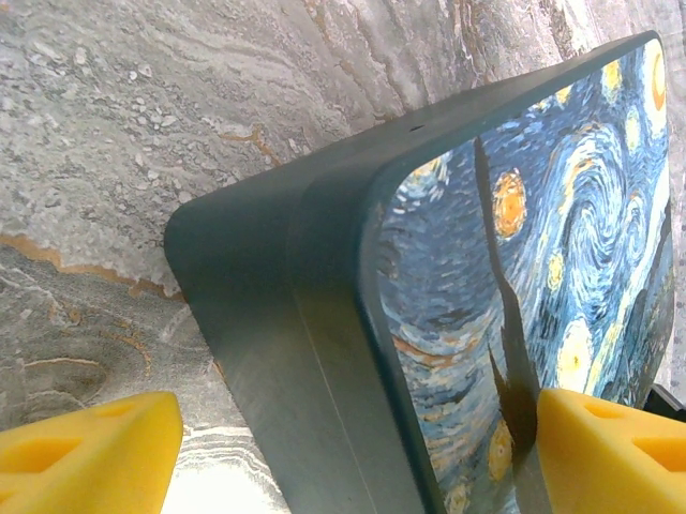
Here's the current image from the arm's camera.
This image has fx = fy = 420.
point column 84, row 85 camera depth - 9.4 cm.
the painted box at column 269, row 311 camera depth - 7.6 cm.
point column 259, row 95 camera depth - 12.4 cm.
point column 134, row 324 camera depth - 10.4 cm.
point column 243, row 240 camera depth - 7.5 cm.
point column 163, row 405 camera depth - 8.7 cm.
